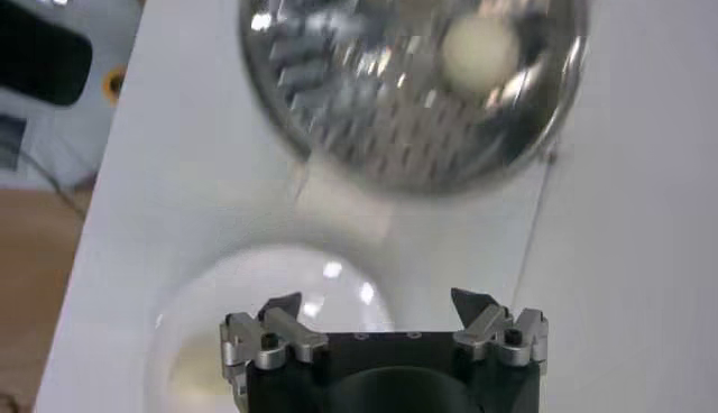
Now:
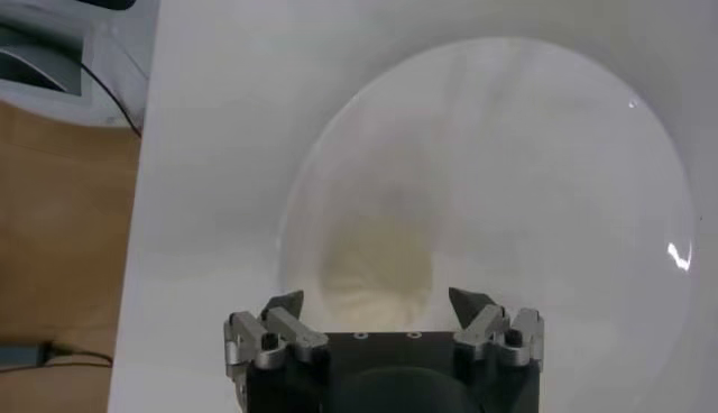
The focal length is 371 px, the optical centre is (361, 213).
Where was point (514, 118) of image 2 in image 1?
[295, 283]
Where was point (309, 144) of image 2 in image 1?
[171, 294]
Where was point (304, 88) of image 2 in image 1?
[171, 262]
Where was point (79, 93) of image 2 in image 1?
[15, 168]
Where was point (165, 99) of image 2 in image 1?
[84, 267]
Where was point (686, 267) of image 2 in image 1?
hidden
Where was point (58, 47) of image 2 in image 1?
[0, 130]
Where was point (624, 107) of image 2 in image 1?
[357, 280]
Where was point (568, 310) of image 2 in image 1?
hidden
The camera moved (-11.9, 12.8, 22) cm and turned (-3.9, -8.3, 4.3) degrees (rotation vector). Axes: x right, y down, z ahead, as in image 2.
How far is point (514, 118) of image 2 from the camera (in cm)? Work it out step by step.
Match in image 1: (295, 283)
Lens distortion: small
Without the rotation = (295, 283) rotated by (3.9, 8.3, -4.3) degrees = (354, 259)
Shift in x = 354 - 514 = -160 px
Pixels from centre = 354 - 361 = -7 px
Depth = (focal length * move right - pixels from centre * move ahead) / shift = (371 * (-11.9) - (-7) * 22) / (-160) = (-4414.9 - (-154)) / (-160) = -4260.9 / (-160) = 26.6 cm
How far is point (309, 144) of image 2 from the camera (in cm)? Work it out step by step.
Match in image 1: (171, 294)
Lens distortion: small
Without the rotation = (171, 294) rotated by (3.9, 8.3, -4.3) degrees = (242, 275)
Shift in y = 275 - 144 = 131 px
Pixels from centre = 275 - 213 = 62 px
Depth = (focal length * move down - pixels from centre * move ahead) / shift = (371 * 12.8 - 62 * 22) / 131 = (4748.8 - 1364) / 131 = 3384.8 / 131 = 25.8 cm
